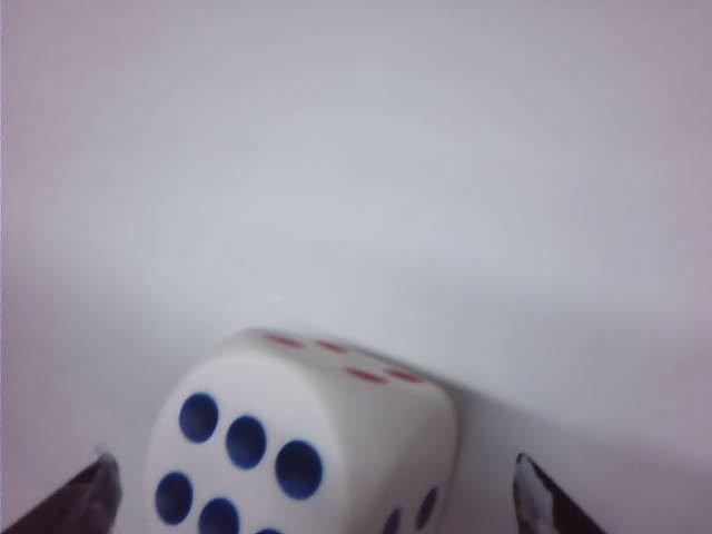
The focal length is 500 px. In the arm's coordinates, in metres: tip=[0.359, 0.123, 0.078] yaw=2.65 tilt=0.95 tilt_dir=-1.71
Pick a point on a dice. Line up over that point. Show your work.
Dice: pixel (287, 434)
Spot straight below the gripper: (476, 448)
Gap right in the picture ≈ -0.035 m
Gap up in the picture ≈ 0.004 m
Picture right, in the arm's axes = (cos(yaw), sin(yaw)) = (cos(2.65), sin(2.65)) = (-0.882, 0.472)
Picture up, in the arm's axes = (-sin(yaw), cos(yaw)) = (-0.472, -0.882)
Move = gap right × picture right + gap up × picture up = -0.035 × (-0.882, 0.472) + 0.004 × (-0.472, -0.882) = (0.029, -0.020) m
Target = tip + move = (0.359, 0.123) + (0.029, -0.020) = (0.388, 0.103) m
Distance to move = √(0.029² + (-0.020)²) = 0.035 m
Already lined up (within 0.02 m)? 0.035 ≥ 0.02, so no
